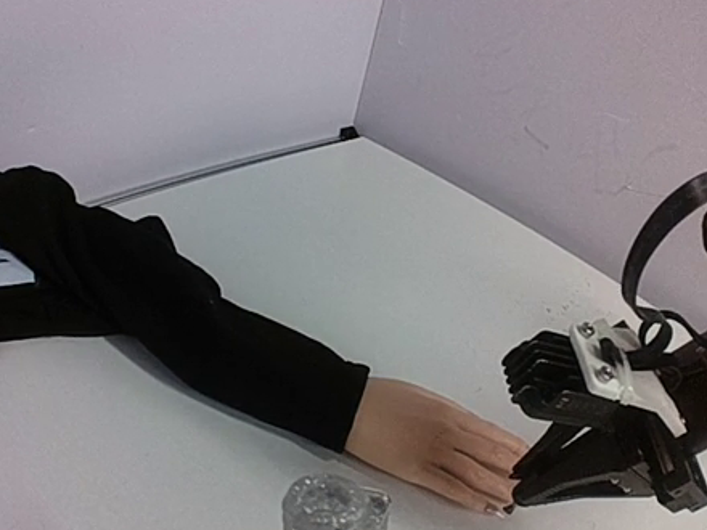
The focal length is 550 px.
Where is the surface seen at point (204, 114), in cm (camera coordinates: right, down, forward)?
(-18.8, -19.3, 66.5)

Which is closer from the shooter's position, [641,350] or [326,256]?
[641,350]

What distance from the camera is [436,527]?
329 mm

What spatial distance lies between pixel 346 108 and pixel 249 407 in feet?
2.07

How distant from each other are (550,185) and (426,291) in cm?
30.2

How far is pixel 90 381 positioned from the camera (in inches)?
14.35

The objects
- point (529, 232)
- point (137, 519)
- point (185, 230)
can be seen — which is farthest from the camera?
point (529, 232)

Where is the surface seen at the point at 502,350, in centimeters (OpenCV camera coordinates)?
(14.0, 8.0, 49.7)

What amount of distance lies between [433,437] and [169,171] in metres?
0.49

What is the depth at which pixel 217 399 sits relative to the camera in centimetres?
36.7

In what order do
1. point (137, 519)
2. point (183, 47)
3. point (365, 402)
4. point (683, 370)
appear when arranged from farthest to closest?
1. point (183, 47)
2. point (365, 402)
3. point (137, 519)
4. point (683, 370)

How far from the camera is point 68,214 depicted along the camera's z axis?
40.4 centimetres

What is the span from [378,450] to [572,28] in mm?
583

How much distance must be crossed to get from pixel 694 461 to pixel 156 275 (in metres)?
0.37

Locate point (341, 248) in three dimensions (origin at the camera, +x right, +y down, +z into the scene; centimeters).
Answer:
(-1.3, -1.8, 58.1)

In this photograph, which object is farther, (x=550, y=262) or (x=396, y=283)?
(x=550, y=262)

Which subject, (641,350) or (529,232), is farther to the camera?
(529,232)

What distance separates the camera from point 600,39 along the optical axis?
611mm

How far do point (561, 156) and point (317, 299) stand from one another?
0.42m

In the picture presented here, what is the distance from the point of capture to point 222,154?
723 millimetres

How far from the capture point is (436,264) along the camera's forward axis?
23.37 inches

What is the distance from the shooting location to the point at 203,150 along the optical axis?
695mm

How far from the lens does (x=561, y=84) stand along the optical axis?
0.67 meters
